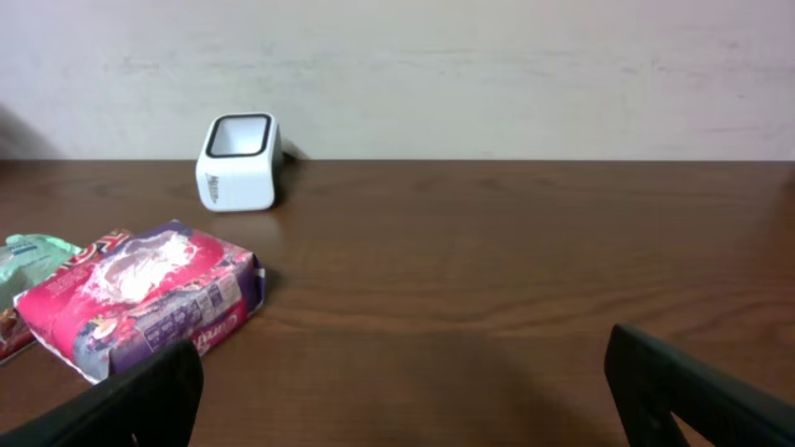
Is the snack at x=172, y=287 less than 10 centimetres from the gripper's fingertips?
no

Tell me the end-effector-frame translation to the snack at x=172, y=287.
15.8 centimetres left / 8.9 centimetres down / 16.6 centimetres forward

